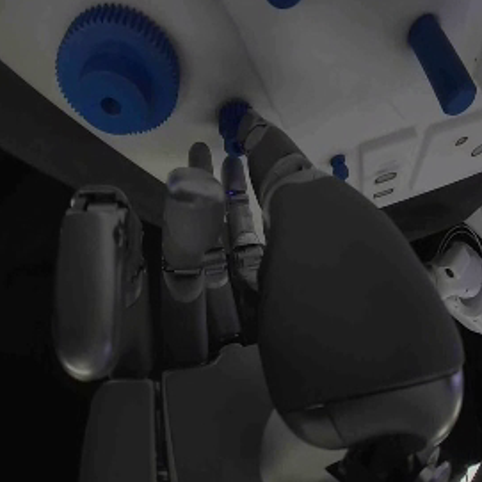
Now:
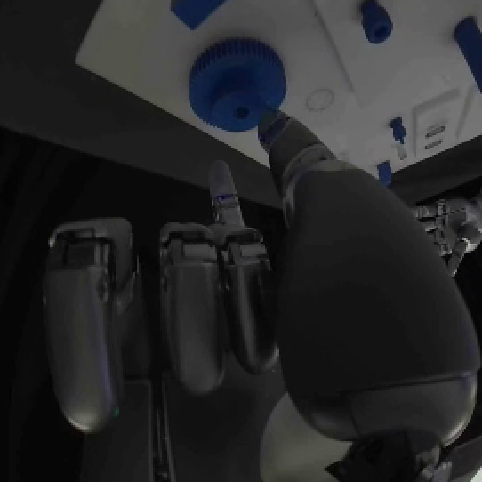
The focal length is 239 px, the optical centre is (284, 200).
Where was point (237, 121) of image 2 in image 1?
[110, 118]
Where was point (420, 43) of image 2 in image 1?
[362, 42]
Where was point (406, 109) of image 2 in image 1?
[350, 146]
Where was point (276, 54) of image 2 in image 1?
[164, 34]
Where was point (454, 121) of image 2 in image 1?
[408, 168]
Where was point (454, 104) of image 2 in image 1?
[408, 145]
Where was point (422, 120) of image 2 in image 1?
[369, 161]
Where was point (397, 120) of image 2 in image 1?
[339, 157]
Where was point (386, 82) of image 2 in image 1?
[316, 96]
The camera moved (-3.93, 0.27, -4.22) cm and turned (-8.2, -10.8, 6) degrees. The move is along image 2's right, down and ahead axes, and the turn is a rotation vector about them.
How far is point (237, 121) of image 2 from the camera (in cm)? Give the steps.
In image 1: (110, 118)
Lens distortion: too large to triangulate
Estimated depth ≈ 14.5 cm
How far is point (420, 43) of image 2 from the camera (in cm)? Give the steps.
In image 1: (362, 42)
Lens distortion: too large to triangulate
Estimated depth ≈ 12.3 cm
